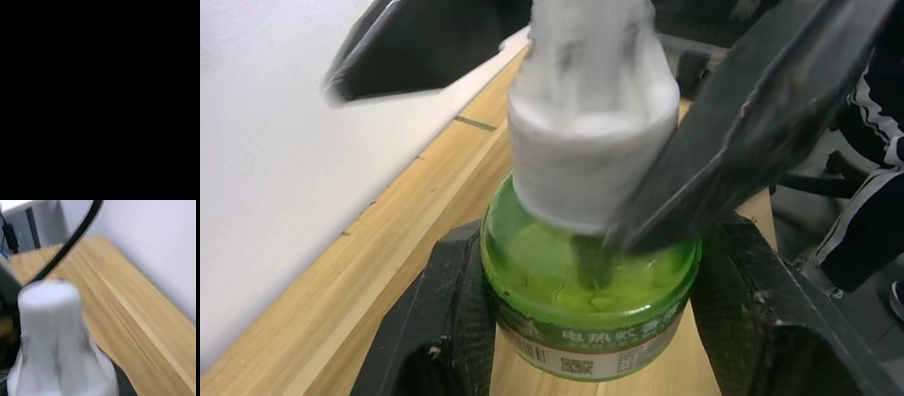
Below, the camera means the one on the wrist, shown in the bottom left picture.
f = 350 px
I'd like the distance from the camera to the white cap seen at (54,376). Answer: Its depth is about 82 millimeters.
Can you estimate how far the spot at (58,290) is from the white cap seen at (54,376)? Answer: ~21 millimeters
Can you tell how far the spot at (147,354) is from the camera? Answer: Roughly 411 millimeters from the viewpoint.
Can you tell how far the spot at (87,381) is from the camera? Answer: Close to 84 millimeters.
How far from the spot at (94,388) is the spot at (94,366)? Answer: 6 millimeters or so.
